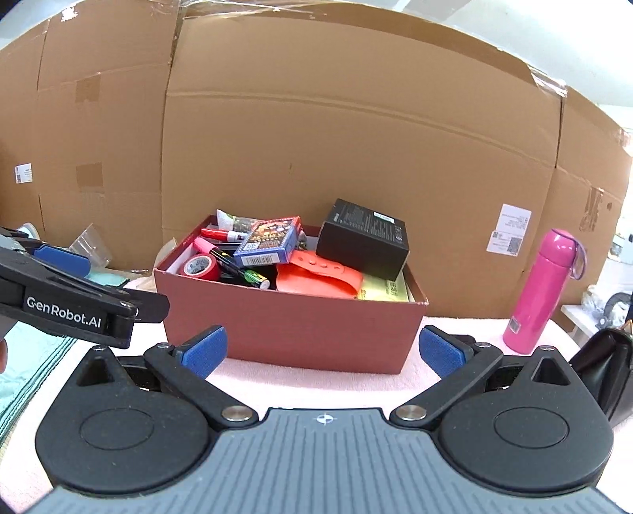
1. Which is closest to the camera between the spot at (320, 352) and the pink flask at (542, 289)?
The spot at (320, 352).
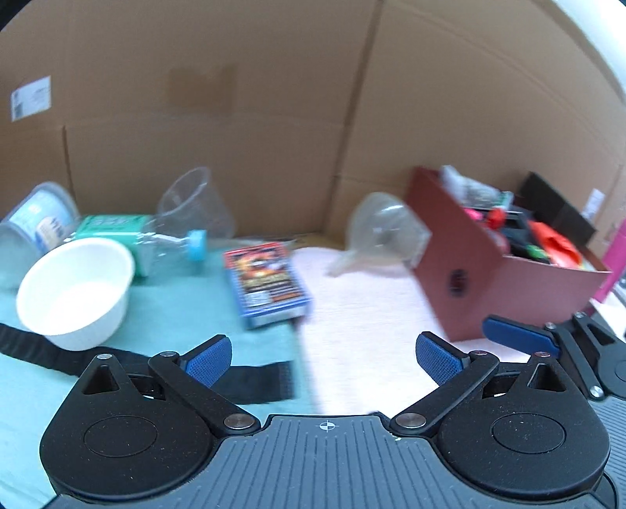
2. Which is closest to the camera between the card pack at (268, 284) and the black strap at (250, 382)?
The black strap.
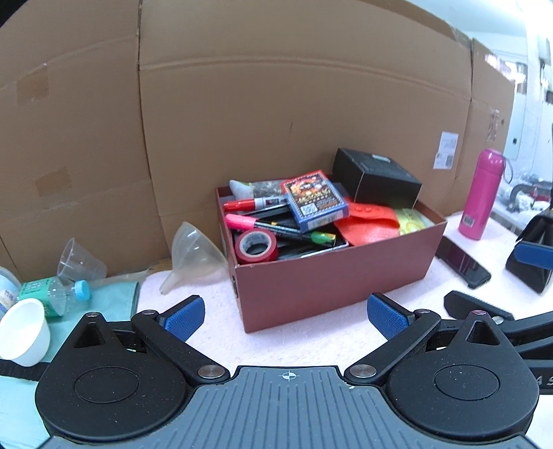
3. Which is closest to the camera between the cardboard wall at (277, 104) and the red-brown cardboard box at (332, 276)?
The red-brown cardboard box.
